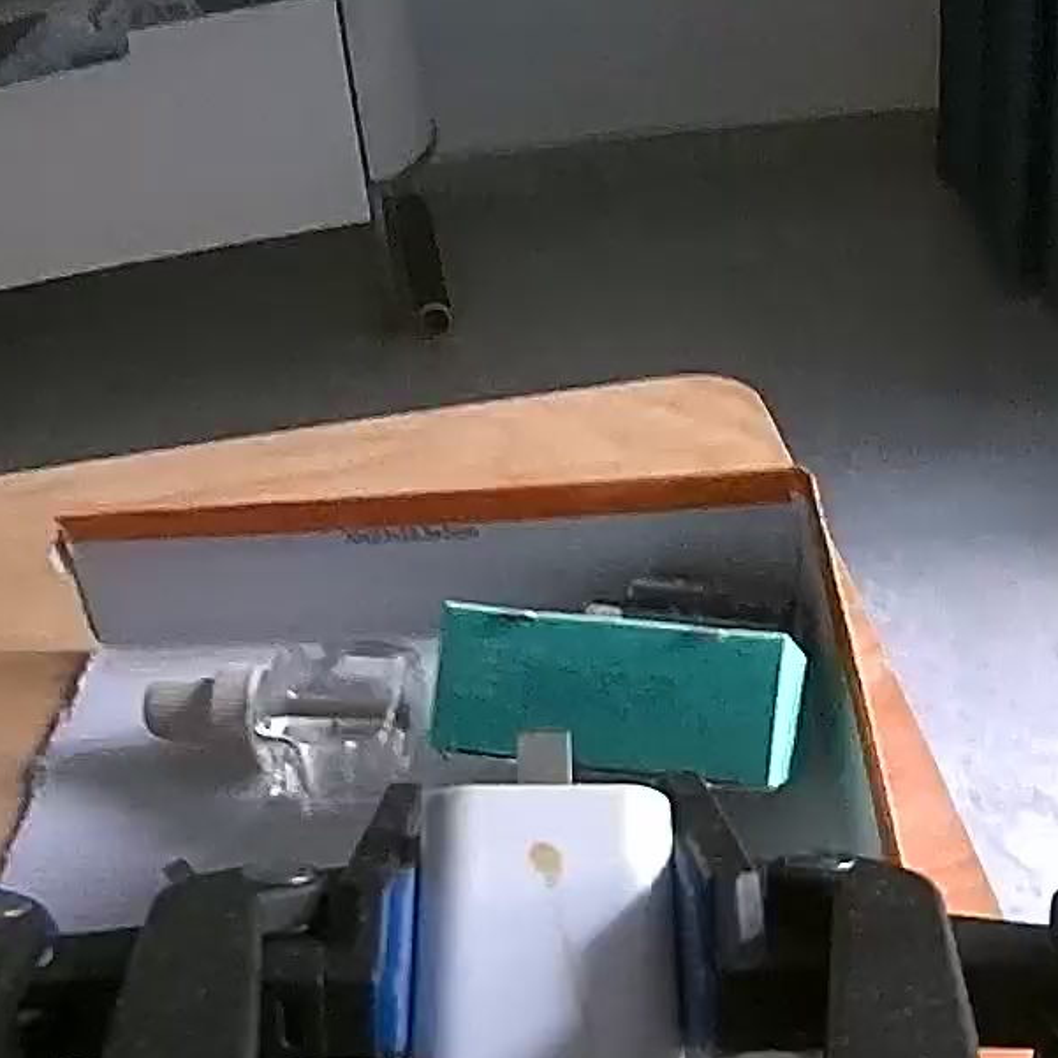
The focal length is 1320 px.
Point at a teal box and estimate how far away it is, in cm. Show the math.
Position in the image: (646, 696)
Edge pixels: (436, 679), (797, 714)
Span in the image = sqrt((797 - 436)**2 + (714 - 679)**2) = 363 px
Physical span ~ 6.8 cm
Distance from the camera = focal length * physical span / span in the image = 1320 * 6.8 / 363 = 24.7 cm
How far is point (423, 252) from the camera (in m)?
1.526
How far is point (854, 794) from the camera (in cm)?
26.9
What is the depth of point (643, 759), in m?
0.238
